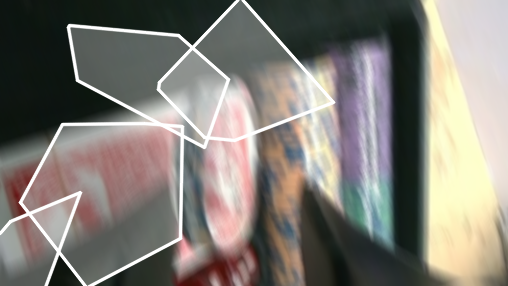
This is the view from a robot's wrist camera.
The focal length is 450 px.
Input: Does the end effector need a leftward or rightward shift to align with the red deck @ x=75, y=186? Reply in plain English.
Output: With respect to the fingers, the red deck @ x=75, y=186 is located on the left.
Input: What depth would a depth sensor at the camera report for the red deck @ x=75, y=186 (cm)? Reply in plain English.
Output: From where the picture was taken, the red deck @ x=75, y=186 is about 13.4 cm away.
